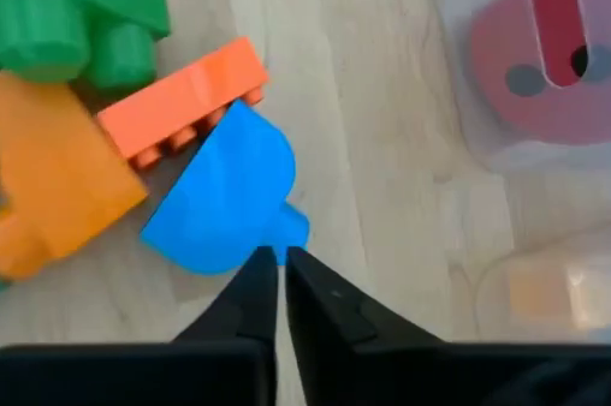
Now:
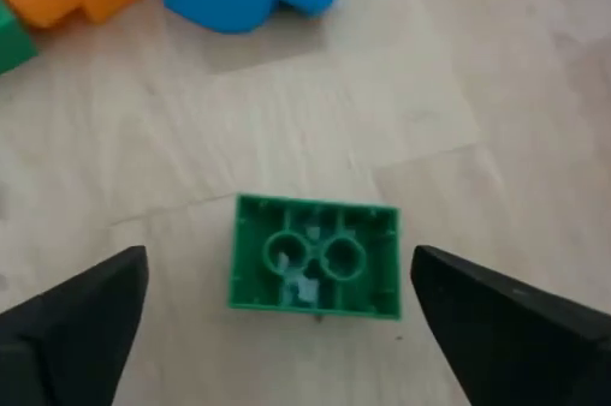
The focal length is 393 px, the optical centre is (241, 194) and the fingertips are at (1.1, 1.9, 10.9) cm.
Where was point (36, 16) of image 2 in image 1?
[15, 271]
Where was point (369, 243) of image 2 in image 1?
out of view
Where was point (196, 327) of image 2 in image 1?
out of view
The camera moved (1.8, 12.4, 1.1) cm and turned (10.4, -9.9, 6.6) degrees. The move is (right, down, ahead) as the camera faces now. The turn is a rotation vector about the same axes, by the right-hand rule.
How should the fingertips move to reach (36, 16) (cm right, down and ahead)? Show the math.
In image 1: (15, 271)
Lens distortion: small
Corrected for the turn = (15, 271) rotated by (-10.4, 9.9, -6.6) degrees = (102, 361)
Disparity in y = 361 - 16 = 345 px
Pixels from centre = 361 - 194 = 167 px
Depth = (focal length * move down - pixels from centre * move ahead) / disparity = (393 * 12.4 - 167 * 1.1) / 345 = (4873.2 - 183.7) / 345 = 4689.5 / 345 = 13.6 cm
Right of the camera ≈ -7.2 cm
Down from the camera ≈ -6.3 cm
Offset = (right, down, depth) - fingertips = (-7.2, -6.3, 13.6) - (1.1, 1.9, 10.9) = (-8.3, -8.2, 2.7) cm
Between the fingers? no
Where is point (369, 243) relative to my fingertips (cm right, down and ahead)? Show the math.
In image 1: out of view, so can't triangulate
Depth ≈ 11.8 cm
Right of the camera = (x - centre x) * depth / focal length = (369 - 241) * 11.8 / 393 = 3.8 cm
Down from the camera = (y - centre y) * depth / focal length = (243 - 194) * 11.8 / 393 = 1.5 cm
Offset = (right, down, depth) - fingertips = (3.8, 1.5, 11.8) - (1.1, 1.9, 10.9) = (2.7, -0.4, 0.9) cm
Between the fingers? maybe
